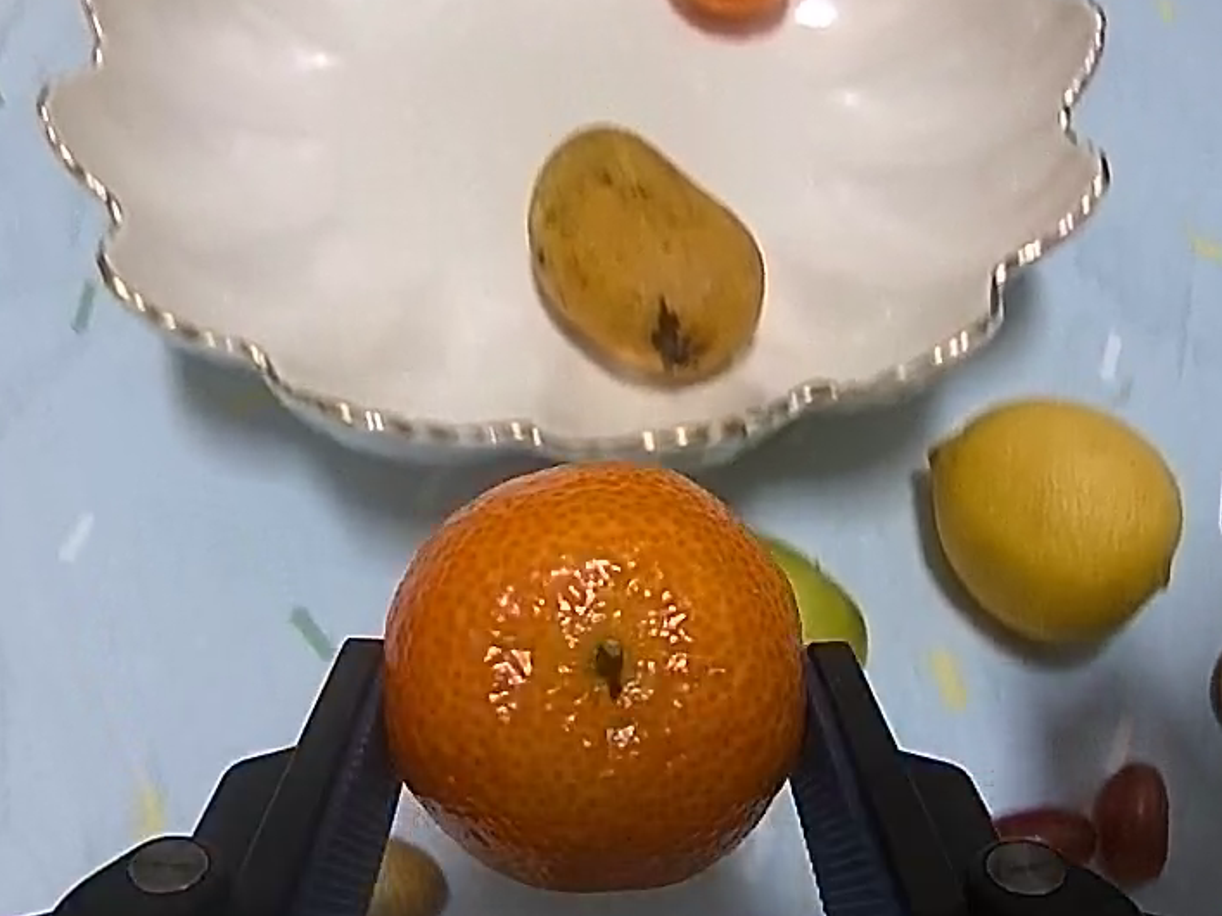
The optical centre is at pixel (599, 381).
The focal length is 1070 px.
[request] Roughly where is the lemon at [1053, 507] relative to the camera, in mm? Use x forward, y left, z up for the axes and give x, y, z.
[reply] (216, -99, -23)
